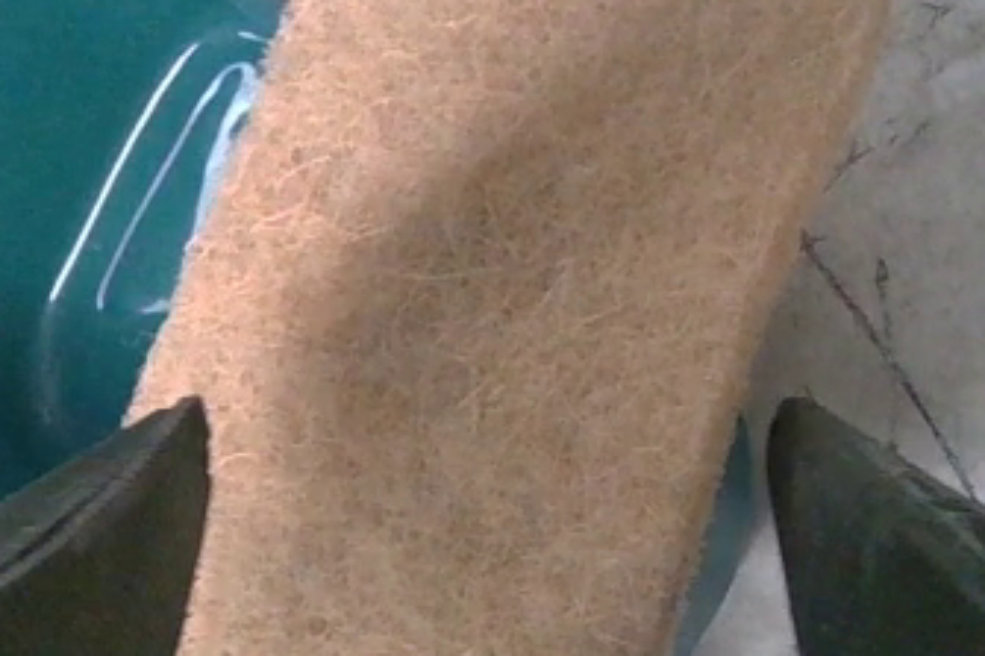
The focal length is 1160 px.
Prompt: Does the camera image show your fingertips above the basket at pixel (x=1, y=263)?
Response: no

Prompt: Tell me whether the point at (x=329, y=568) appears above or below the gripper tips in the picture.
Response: below

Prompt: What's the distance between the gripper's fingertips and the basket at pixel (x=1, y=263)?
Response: 9.1 inches

